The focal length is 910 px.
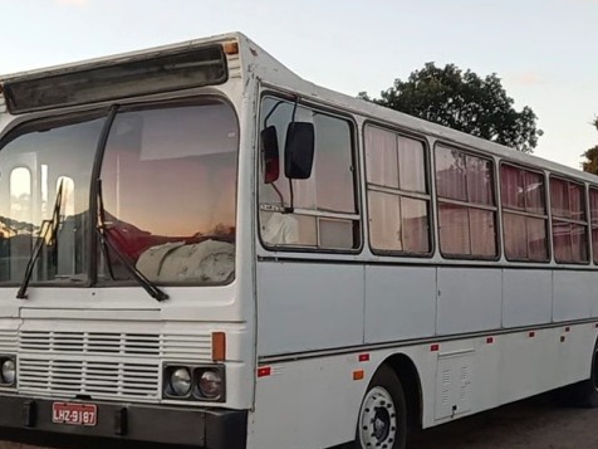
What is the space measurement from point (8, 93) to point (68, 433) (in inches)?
98.8

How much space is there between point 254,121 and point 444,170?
2809 millimetres

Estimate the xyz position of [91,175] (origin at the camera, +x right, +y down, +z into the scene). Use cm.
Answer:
(-135, -32, 591)

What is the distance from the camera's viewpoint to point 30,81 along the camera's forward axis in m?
6.42

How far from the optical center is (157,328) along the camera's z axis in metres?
5.50

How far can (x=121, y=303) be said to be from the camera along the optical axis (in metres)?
5.63

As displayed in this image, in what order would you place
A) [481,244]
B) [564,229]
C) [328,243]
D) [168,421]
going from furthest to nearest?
[564,229] > [481,244] > [328,243] > [168,421]

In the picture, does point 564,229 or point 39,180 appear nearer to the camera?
point 39,180

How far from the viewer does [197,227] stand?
5640 millimetres

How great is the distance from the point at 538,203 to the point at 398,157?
316cm

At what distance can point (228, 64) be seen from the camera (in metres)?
5.64

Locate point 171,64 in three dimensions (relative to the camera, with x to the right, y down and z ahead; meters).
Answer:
(-0.81, -1.01, 5.80)

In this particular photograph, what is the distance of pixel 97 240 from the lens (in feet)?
19.1

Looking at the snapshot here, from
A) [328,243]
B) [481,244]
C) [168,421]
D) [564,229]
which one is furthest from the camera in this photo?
[564,229]

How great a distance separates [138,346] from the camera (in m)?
5.54

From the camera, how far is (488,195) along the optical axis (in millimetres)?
8713

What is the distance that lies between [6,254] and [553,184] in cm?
641

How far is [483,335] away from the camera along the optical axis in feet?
27.4

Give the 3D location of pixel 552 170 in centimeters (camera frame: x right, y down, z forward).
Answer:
(288, -61, 1034)

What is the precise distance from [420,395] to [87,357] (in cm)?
281

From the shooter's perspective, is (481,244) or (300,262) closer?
(300,262)

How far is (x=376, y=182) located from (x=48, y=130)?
242 cm

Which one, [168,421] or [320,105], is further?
[320,105]
